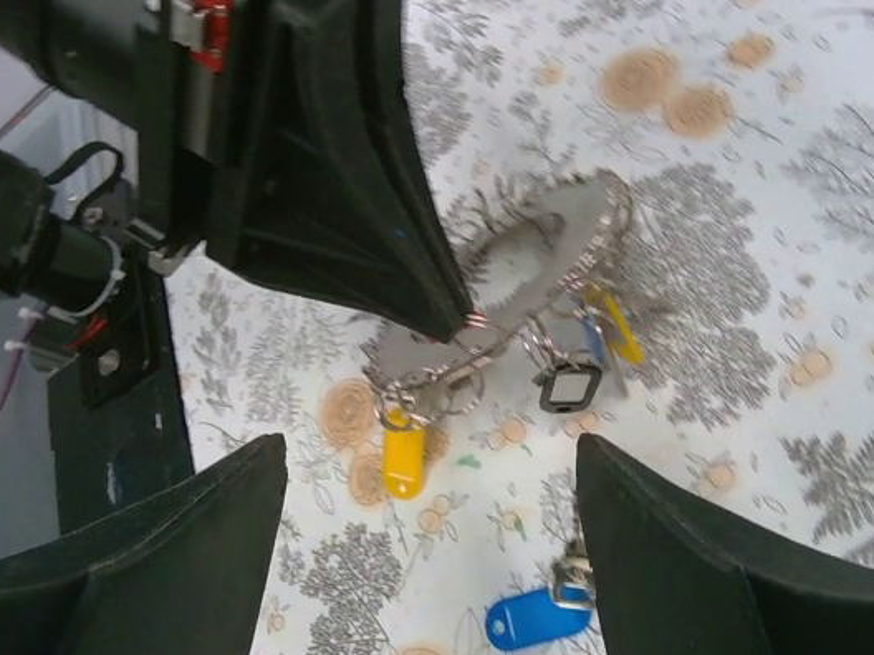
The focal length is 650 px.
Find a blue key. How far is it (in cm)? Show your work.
Position in the image: (523, 621)
Endpoints: (485, 631), (569, 608)
Size in the image = sqrt((569 - 485)^2 + (631 - 608)^2) = 87 px
Real size ≈ 3.9 cm
Depth = focal length * real size / size in the image = 650 * 3.9 / 87 = 29.1 cm
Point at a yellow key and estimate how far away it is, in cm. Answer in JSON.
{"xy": [403, 447], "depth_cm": 32.2}
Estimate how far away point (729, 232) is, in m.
0.297
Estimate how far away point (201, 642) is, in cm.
9.5
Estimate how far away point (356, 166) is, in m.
0.169
